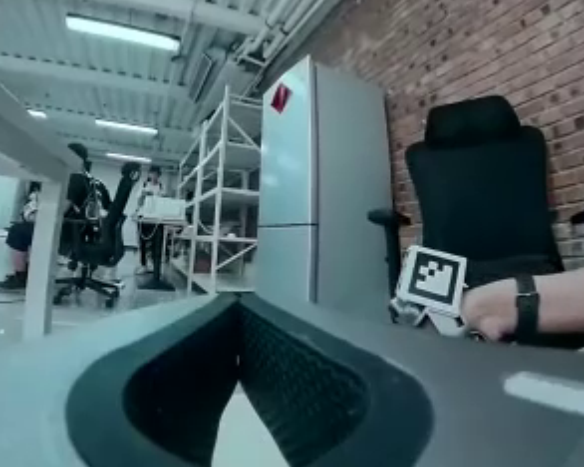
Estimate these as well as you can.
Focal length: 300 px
Distance of the spot at pixel 4,144 from the lens in centimetres? Return JSON.
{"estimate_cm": 32}
depth from camera for the spot at pixel 359,192
Report lengths in centimetres. Return JSON.
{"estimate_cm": 146}
Quick one: the spot at pixel 453,106 nearer the lens than the spot at pixel 387,44? Return JSON.
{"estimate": true}
how far away is the spot at pixel 116,54 from the camera in this shot
Report lengths in centimetres. Return JSON.
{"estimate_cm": 302}
Depth to the spot at pixel 152,138, please. Report lengths in centimetres. Return JSON.
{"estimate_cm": 455}
Give me the range from the camera to the spot at pixel 244,12. Report lengths in centimetres. Return JSON.
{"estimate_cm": 249}
